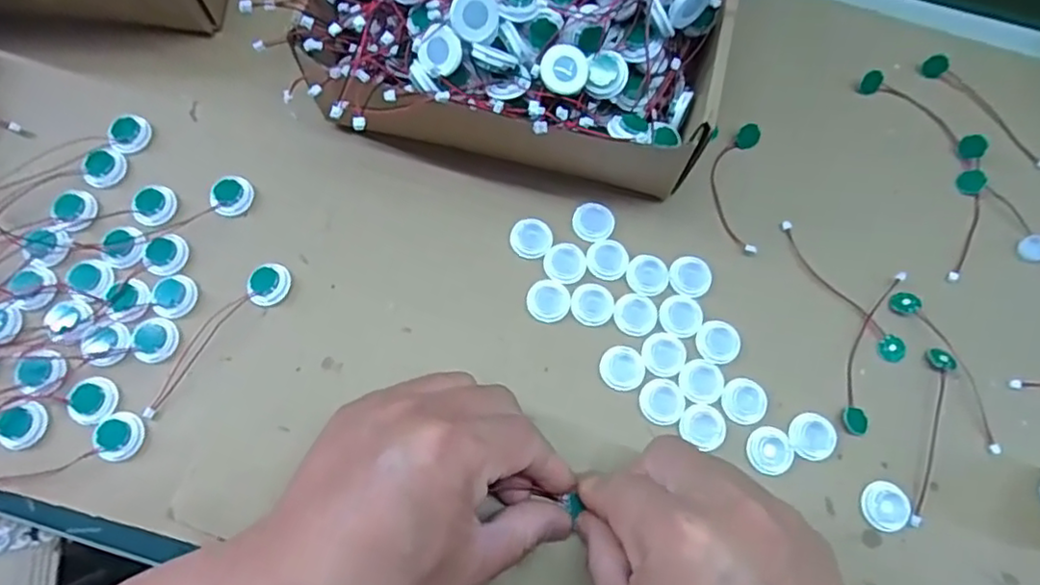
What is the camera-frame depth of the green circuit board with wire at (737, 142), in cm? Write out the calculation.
Edge pixels: (749, 123), (745, 254)
Actual span parallel to the image plane ≈ 7.5 cm
Span in the image = sqrt((749 - 745)^2 + (254 - 123)^2) = 131 px
Focal length ≈ 640 px
Distance from the camera = focal length * actual span / span in the image = 640 * 7.5 / 131 = 36.6 cm
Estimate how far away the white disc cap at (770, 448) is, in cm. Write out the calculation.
Edge pixels: (770, 426), (770, 475)
Actual span parallel to the image plane ≈ 2.5 cm
Span in the image = 475 - 426 = 49 px
Distance from the camera = focal length * actual span / span in the image = 640 * 2.5 / 49 = 32.7 cm
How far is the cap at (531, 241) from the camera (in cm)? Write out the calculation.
Edge pixels: (509, 239), (553, 239)
Actual span parallel to the image plane ≈ 2.4 cm
Span in the image = 553 - 509 = 44 px
Distance from the camera = focal length * actual span / span in the image = 640 * 2.4 / 44 = 34.9 cm
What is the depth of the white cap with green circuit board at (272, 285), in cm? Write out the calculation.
Edge pixels: (246, 285), (291, 285)
Actual span parallel to the image plane ≈ 2.4 cm
Span in the image = 291 - 246 = 45 px
Distance from the camera = focal length * actual span / span in the image = 640 * 2.4 / 45 = 34.1 cm
